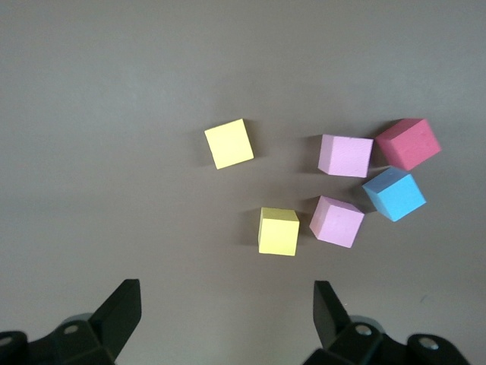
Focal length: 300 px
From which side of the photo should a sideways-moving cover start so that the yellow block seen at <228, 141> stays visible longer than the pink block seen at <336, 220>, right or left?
right
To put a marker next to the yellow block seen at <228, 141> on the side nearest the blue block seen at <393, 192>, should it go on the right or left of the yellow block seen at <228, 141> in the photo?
right
